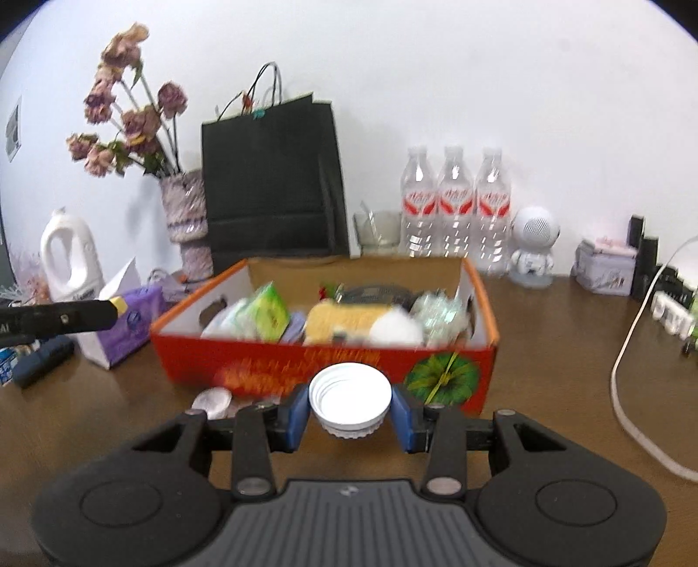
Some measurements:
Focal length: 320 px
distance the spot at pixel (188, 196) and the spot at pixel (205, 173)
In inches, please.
Taking depth into account, the spot at pixel (188, 196) and the spot at pixel (205, 173) are 3.0 inches apart.
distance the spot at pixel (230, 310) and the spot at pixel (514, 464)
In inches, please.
Taking depth into account, the spot at pixel (230, 310) and the spot at pixel (514, 464) are 12.7 inches apart.
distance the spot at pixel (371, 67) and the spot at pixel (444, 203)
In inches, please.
Taking depth into account, the spot at pixel (371, 67) and the spot at pixel (444, 203) are 11.4 inches apart.
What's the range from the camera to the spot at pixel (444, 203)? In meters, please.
The spot at pixel (444, 203) lies at roughly 0.490 meters from the camera.
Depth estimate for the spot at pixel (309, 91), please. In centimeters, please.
The spot at pixel (309, 91) sits 51.0 centimeters from the camera.
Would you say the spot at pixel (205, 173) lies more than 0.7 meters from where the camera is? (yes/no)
No.
